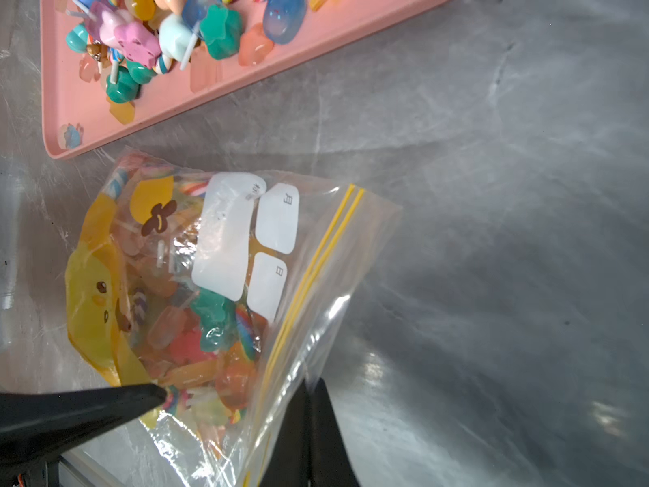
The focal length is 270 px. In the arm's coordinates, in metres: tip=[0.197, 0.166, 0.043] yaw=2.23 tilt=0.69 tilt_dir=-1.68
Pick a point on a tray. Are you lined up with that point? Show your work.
Tray: at (76, 104)
Going straight down, the gripper lands at: (350, 356)
Gap right in the image ≈ -0.269 m
Gap up in the image ≈ 0.163 m
Image right, in the arm's axes = (cos(yaw), sin(yaw)) = (cos(2.23), sin(2.23)) = (-0.612, 0.790)
Image up, in the arm's axes = (-sin(yaw), cos(yaw)) = (-0.790, -0.612)
Move = gap right × image right + gap up × image up = -0.269 × (-0.612, 0.790) + 0.163 × (-0.790, -0.612) = (0.036, -0.312) m
New position = tip + move = (0.197, 0.166) + (0.036, -0.312) = (0.233, -0.146) m
Length of the move = √(0.036² + (-0.312)²) = 0.314 m
Lined up (within 0.02 m)? 0.314 ≥ 0.02, so no
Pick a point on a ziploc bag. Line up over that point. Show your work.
Ziploc bag: at (216, 266)
Going straight down, the gripper lands at: (350, 356)
Gap right in the image ≈ -0.055 m
Gap up in the image ≈ 0.037 m
Image right, in the arm's axes = (cos(yaw), sin(yaw)) = (cos(2.23), sin(2.23)) = (-0.612, 0.790)
Image up, in the arm's axes = (-sin(yaw), cos(yaw)) = (-0.790, -0.612)
Move = gap right × image right + gap up × image up = -0.055 × (-0.612, 0.790) + 0.037 × (-0.790, -0.612) = (0.004, -0.066) m
New position = tip + move = (0.197, 0.166) + (0.004, -0.066) = (0.201, 0.100) m
Length of the move = √(0.004² + (-0.066)²) = 0.066 m
Lined up before the move (within 0.02 m)? 0.066 ≥ 0.02, so no
